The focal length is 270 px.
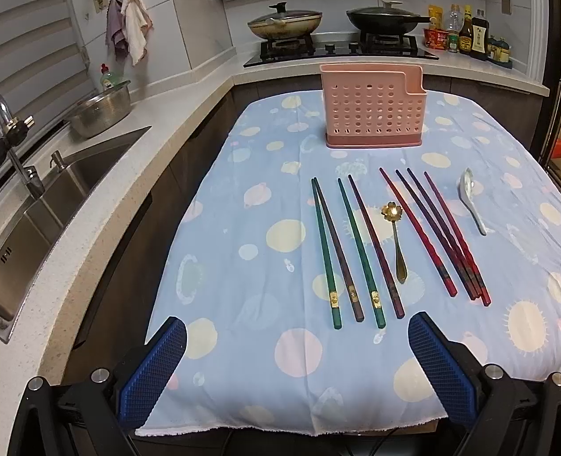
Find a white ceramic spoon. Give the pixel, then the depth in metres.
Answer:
(467,186), 0.343 metres

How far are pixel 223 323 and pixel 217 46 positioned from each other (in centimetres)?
123.2

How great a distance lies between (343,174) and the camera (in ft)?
1.353

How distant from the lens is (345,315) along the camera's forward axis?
25.4 centimetres

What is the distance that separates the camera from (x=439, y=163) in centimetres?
40.0

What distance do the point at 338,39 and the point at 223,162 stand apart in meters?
1.142

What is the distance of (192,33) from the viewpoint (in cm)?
80.1

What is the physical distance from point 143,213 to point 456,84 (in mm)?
1052

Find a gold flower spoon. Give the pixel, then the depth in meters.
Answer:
(396, 241), 0.307 meters

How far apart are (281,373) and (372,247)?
0.578 feet

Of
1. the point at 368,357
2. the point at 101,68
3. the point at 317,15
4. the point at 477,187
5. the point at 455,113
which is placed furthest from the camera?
the point at 317,15

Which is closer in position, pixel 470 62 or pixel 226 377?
pixel 226 377

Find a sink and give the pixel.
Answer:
(51, 214)

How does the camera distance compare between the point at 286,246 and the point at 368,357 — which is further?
the point at 286,246

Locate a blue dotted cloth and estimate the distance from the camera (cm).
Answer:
(276, 197), 39.9 cm

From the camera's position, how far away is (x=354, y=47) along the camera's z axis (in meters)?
0.841

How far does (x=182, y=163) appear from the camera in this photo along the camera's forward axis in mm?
580

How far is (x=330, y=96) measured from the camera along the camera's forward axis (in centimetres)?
40.7

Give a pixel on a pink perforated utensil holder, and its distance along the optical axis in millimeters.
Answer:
[373, 107], 405 millimeters

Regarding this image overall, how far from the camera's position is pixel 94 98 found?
2.478ft

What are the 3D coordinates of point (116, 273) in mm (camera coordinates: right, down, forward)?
(-248, 67, 354)

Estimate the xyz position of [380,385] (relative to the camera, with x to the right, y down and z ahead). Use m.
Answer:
(0.087, 0.138, 0.199)
